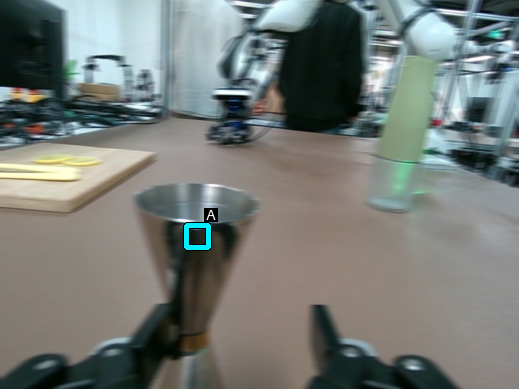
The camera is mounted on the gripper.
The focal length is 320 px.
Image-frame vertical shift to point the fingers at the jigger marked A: up
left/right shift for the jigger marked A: left by 1.1 centimetres
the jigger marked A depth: 10.5 centimetres
